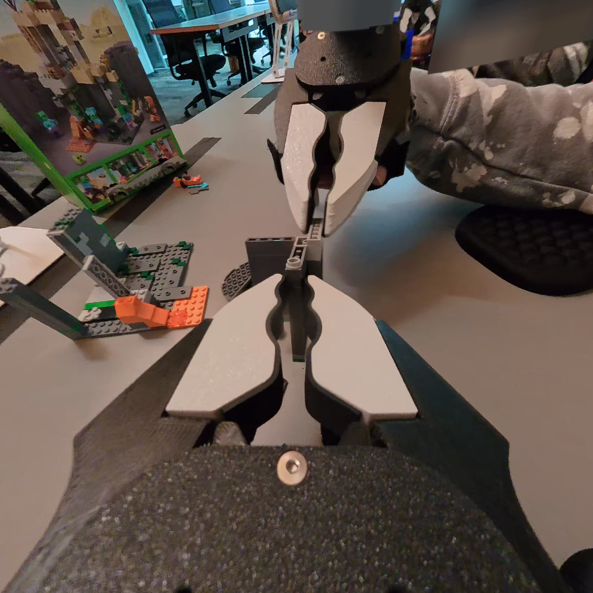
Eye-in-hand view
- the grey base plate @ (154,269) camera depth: 0.29 metres
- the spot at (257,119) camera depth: 0.63 metres
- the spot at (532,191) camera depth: 0.26 metres
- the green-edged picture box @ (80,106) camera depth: 0.34 metres
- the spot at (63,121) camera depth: 0.33 metres
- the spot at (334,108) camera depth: 0.19 metres
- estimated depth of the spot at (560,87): 0.24 metres
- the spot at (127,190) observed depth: 0.41 metres
